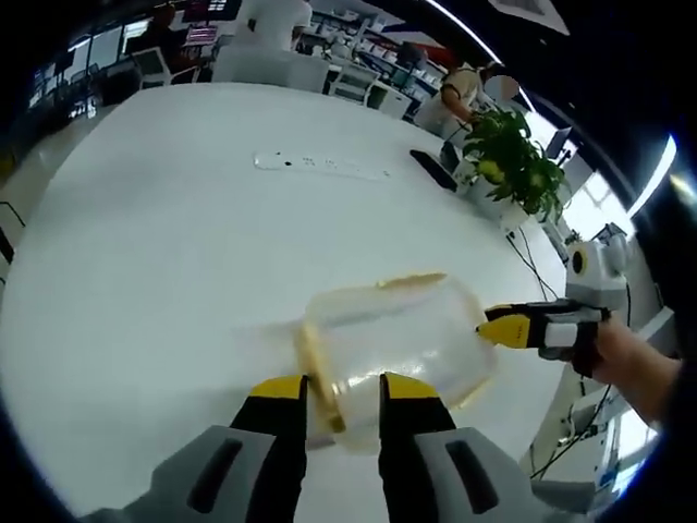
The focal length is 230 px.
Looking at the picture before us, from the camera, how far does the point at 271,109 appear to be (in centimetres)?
44.9

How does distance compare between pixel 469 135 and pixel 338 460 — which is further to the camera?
pixel 469 135

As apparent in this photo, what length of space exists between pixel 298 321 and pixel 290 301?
0.85 inches

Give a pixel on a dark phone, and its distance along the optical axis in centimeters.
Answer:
[433, 168], 58.7 centimeters

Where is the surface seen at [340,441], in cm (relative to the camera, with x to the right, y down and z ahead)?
(-0.3, 14.2, 15.2)

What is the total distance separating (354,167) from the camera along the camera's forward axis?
0.40m

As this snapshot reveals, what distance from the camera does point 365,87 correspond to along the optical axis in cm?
231.1

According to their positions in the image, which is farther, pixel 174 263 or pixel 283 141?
pixel 283 141

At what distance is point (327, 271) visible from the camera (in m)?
0.25

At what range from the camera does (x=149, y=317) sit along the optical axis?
0.14 meters

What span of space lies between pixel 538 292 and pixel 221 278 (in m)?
0.76

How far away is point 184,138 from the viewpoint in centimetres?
27.9

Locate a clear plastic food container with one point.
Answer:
(398, 338)

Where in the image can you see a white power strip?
[319,165]

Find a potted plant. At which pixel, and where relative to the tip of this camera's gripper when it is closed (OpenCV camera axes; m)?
[506, 158], offset (0.428, -0.342, 0.314)

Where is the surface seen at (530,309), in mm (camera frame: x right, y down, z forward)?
(202, 43, 186)

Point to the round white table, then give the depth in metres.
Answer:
[163,252], 0.178 metres

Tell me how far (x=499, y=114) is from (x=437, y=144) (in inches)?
19.79

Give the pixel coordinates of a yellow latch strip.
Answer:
[407,281]

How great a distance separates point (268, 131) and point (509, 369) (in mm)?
611

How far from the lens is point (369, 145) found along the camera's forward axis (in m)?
0.51

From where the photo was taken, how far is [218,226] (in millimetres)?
221
